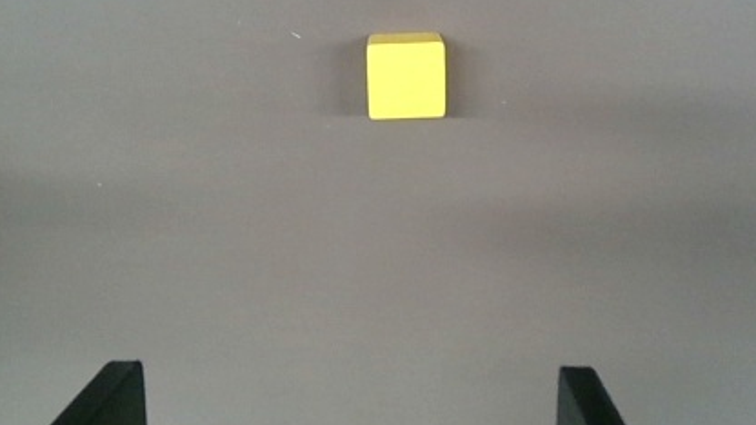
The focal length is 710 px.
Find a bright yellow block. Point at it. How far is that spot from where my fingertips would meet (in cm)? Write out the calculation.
Where the fingertips would meet: pixel (358, 384), depth: about 16.4 cm
Bright yellow block: pixel (406, 62), depth: about 44.8 cm
Ahead = object depth - fingertip depth = 44.8 - 16.4 = 28.4 cm
Right of the fingertips: about 1.2 cm
Down from the fingertips: about -10.1 cm
Total distance = sqrt(ahead^2 + right^2 + down^2) = sqrt(28.4^2 + 1.2^2 + (-10.1)^2) = 30.2 cm
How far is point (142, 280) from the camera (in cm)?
54.4
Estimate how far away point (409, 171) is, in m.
0.52
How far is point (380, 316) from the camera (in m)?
0.55
